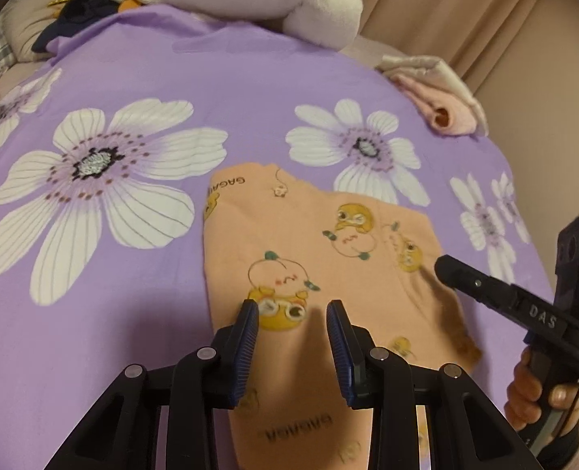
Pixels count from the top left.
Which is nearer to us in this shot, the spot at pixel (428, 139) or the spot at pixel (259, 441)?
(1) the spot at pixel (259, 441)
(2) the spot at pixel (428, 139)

1

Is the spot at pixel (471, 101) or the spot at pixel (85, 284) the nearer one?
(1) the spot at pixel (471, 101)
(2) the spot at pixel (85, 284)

2

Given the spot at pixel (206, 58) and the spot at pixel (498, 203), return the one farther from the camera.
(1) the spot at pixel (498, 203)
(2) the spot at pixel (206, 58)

1

